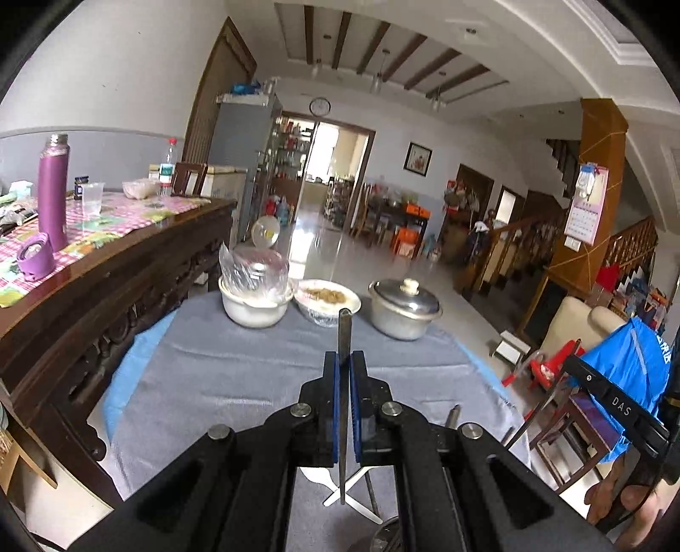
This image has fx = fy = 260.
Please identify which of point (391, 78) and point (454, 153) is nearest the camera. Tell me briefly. Closer: point (391, 78)
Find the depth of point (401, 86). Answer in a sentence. Point (401, 86) sits about 3.11 m away.
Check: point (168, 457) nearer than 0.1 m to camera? No
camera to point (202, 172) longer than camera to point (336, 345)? Yes
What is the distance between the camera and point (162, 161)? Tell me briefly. Roughly 1.60 m.
